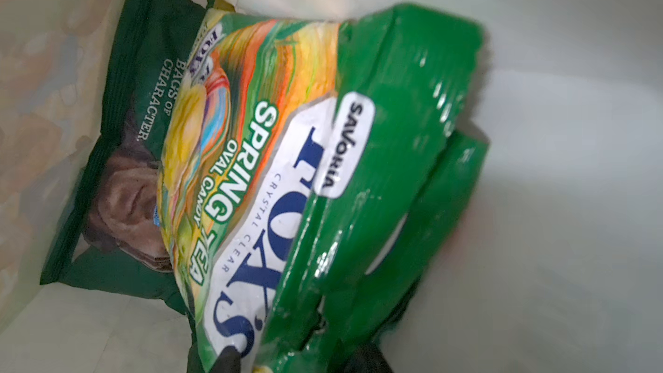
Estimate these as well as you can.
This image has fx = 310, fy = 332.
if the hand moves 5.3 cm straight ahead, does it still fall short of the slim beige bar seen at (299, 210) Not visible.
